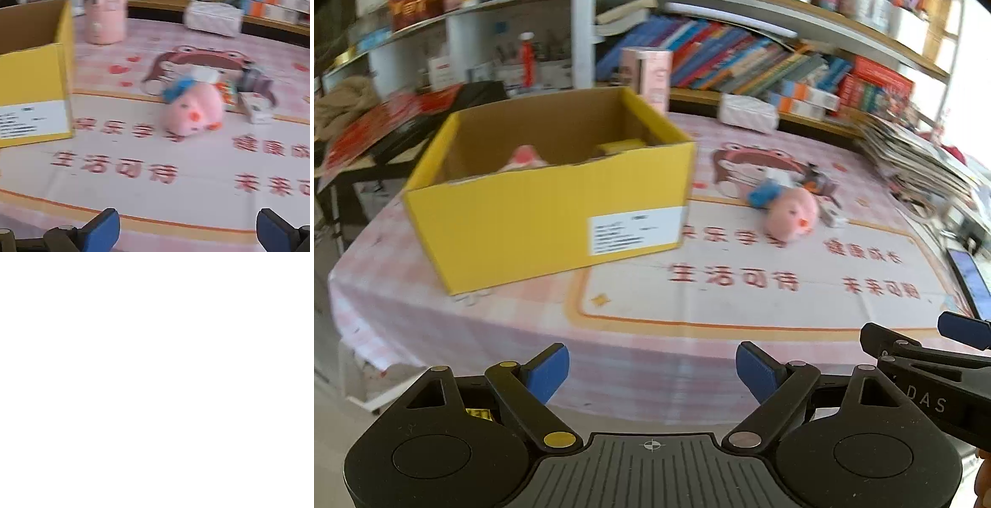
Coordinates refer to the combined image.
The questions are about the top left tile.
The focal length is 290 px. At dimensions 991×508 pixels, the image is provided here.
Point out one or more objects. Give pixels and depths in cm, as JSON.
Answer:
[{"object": "pink pig plush", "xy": [195, 110], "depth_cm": 31.9}, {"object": "tissue pack", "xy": [212, 16], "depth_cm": 59.5}, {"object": "pink tablecloth", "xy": [197, 170], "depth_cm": 30.0}, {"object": "pink cylinder", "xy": [104, 1], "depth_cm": 50.3}, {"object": "small white box", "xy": [256, 108], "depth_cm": 37.6}]

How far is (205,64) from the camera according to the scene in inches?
19.70

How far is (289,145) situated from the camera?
33.6cm

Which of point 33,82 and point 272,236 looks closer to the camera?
point 272,236

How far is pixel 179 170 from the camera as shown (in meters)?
0.30

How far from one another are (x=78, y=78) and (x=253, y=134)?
0.28 m

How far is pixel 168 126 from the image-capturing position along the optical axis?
13.24 inches

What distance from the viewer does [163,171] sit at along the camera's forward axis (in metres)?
0.30

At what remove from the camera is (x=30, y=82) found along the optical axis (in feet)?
0.91

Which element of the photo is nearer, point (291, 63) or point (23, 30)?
point (23, 30)

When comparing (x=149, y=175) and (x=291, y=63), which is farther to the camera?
(x=291, y=63)

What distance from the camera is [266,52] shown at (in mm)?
573

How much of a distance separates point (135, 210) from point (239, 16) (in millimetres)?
504

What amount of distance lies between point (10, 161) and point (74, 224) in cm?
11.7

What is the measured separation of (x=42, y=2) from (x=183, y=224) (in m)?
0.39

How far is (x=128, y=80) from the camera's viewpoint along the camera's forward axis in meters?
0.45

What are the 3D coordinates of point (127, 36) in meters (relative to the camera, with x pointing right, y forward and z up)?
(-0.060, 0.596, 0.189)

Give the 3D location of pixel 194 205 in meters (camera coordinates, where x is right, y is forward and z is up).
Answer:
(0.036, 0.264, -0.074)
